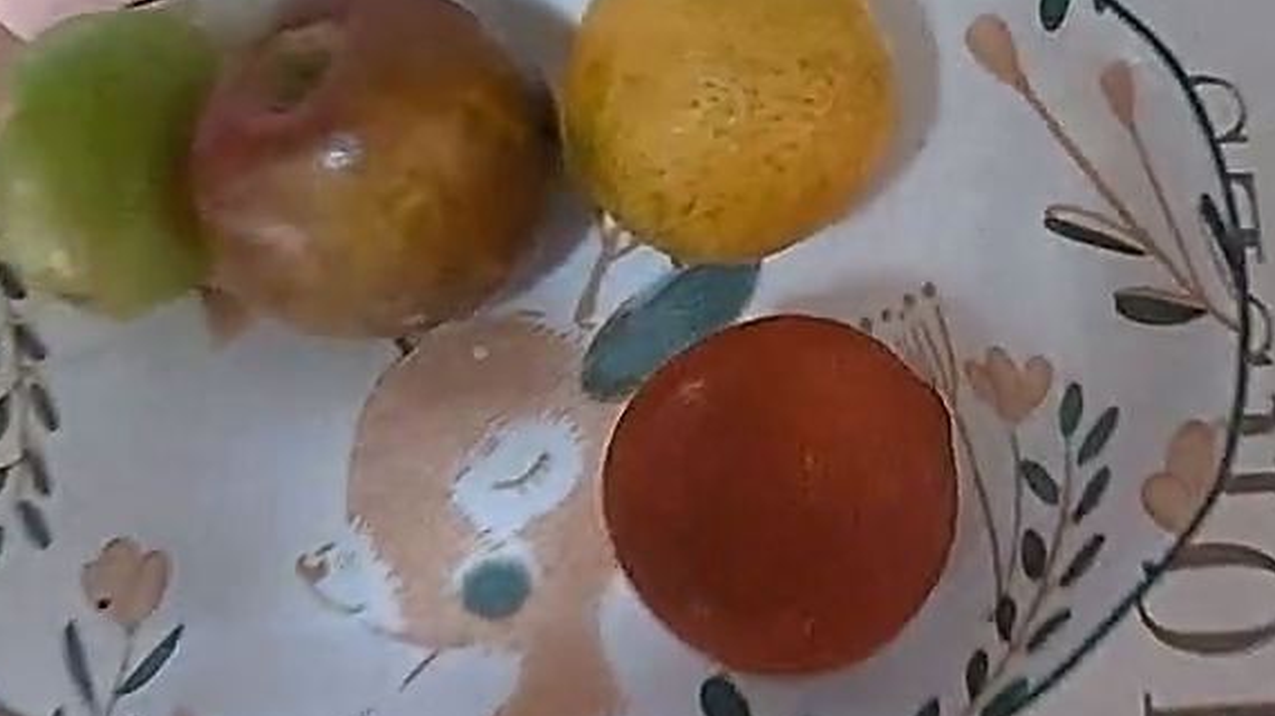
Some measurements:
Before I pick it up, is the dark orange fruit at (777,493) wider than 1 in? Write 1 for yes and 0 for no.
1

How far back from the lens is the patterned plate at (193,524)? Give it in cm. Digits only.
25.7

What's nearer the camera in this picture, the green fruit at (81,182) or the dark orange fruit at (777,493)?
dark orange fruit

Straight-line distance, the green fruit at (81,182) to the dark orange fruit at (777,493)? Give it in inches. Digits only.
5.6

